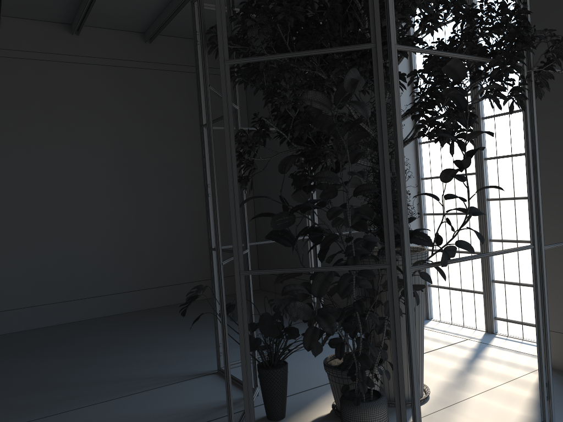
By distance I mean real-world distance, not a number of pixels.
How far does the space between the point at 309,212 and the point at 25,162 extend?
4919 mm

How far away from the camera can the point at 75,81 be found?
713cm

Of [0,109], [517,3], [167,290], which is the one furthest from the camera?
[167,290]

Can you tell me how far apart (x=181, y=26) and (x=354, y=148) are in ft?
17.9

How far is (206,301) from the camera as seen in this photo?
311 inches

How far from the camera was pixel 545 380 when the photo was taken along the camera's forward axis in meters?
3.02

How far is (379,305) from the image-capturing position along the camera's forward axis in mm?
3475

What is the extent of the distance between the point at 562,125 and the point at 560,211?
674 millimetres

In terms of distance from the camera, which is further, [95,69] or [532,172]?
[95,69]

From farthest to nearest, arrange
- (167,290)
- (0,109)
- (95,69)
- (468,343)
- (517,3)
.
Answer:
1. (167,290)
2. (95,69)
3. (0,109)
4. (468,343)
5. (517,3)

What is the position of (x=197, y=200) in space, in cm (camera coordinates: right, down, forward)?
(-140, -18, 807)

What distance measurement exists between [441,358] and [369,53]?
9.35 feet

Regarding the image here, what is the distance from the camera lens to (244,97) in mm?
8567

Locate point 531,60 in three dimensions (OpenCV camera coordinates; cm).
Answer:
(155, -94, 302)

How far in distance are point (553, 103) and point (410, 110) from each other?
1428 mm

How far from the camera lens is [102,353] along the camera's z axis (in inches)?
210

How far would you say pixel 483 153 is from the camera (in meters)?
5.02

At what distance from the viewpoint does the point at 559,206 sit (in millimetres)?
3850

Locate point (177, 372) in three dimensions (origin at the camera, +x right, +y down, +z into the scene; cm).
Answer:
(-97, 151, 456)

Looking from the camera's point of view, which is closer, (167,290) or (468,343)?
(468,343)

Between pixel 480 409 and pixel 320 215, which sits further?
pixel 320 215

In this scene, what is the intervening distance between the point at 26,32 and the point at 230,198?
5.92 meters

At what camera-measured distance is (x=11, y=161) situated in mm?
6684
